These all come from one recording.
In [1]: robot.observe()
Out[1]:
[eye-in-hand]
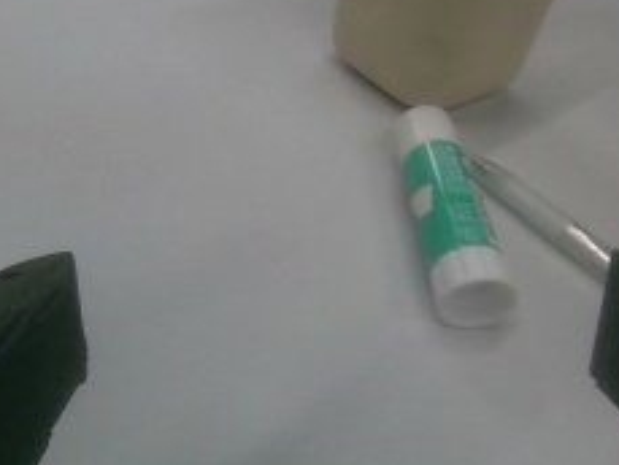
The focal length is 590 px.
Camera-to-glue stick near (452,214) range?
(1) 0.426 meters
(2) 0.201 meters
(2)
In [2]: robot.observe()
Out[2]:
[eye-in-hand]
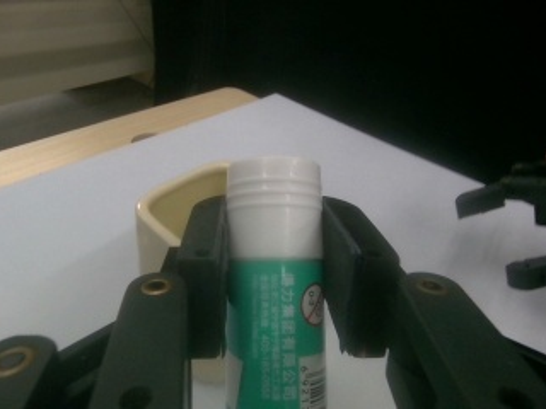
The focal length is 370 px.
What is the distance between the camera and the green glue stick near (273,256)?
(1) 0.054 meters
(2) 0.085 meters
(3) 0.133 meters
(2)
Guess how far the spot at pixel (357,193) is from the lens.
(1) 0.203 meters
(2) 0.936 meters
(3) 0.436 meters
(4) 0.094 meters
(3)
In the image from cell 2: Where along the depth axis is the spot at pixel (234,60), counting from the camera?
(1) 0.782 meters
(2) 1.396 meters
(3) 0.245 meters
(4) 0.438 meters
(2)
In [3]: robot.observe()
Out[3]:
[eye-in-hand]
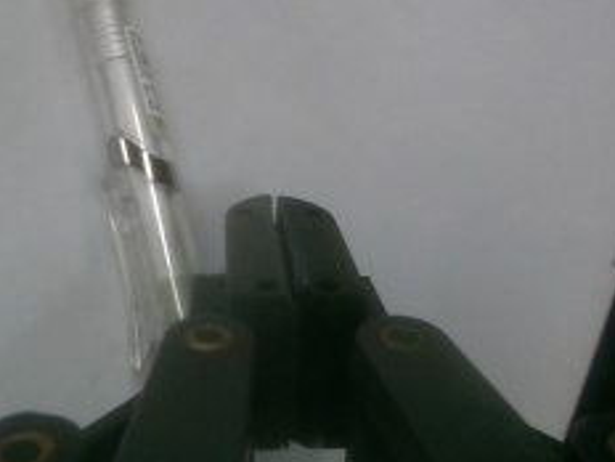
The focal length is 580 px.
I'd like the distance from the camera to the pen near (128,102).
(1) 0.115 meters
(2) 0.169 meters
(1)
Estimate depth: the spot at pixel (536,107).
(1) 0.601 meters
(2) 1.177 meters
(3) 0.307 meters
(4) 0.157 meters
(4)
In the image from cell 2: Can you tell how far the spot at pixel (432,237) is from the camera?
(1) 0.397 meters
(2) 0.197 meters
(1)
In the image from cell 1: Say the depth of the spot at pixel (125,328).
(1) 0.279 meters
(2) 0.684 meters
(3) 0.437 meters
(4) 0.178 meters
(4)
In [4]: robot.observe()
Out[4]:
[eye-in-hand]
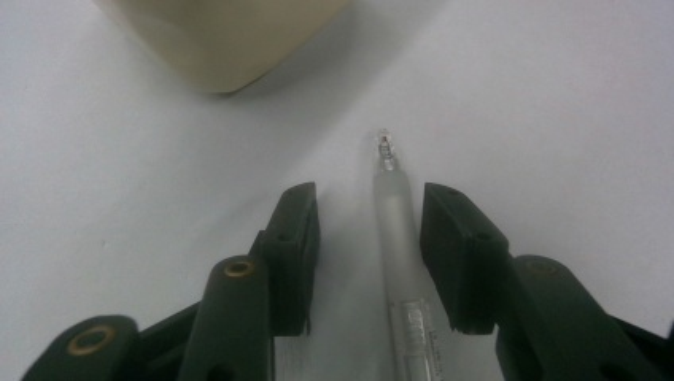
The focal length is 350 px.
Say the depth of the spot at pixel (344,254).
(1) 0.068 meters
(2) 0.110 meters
(2)
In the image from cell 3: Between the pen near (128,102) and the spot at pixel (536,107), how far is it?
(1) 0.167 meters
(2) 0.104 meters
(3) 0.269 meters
(2)
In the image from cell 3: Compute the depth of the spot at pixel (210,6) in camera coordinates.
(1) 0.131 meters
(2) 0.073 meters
(1)
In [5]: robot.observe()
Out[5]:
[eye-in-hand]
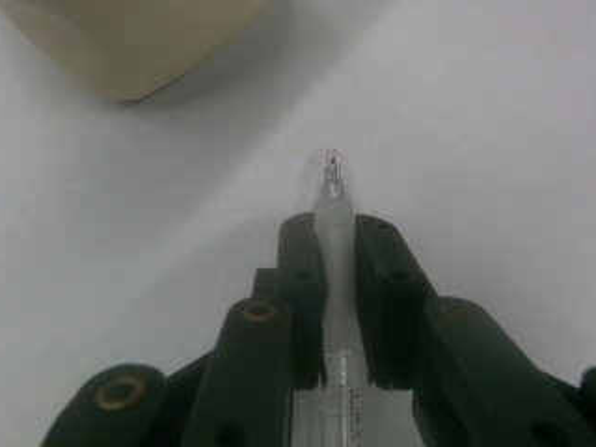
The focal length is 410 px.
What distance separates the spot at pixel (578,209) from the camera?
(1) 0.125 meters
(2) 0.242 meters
(1)
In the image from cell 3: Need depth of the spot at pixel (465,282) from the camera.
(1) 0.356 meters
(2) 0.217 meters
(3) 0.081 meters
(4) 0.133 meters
(4)
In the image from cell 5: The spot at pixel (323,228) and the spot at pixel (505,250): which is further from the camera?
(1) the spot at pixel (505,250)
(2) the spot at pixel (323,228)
(1)
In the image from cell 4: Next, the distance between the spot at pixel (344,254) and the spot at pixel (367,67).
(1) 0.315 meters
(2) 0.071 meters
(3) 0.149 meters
(2)
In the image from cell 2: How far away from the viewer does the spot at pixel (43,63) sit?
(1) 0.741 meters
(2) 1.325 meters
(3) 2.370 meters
(2)
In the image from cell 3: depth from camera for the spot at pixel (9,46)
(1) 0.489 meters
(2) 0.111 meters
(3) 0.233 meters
(2)
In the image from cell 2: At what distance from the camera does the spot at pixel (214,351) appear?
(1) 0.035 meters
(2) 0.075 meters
(2)
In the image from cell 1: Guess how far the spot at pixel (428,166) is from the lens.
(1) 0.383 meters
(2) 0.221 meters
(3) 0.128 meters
(2)
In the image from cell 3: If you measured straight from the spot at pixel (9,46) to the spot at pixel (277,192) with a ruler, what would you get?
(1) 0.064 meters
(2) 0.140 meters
(1)
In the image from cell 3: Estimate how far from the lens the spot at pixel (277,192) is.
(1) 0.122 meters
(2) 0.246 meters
(1)
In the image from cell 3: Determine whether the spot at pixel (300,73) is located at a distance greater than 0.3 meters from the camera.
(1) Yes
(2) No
(2)
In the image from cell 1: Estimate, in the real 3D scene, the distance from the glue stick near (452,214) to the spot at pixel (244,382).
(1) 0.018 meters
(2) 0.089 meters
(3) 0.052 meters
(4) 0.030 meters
(2)
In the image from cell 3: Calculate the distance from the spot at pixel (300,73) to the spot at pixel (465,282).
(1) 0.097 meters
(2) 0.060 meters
(2)
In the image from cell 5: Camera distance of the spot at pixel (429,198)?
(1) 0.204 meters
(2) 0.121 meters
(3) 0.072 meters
(2)
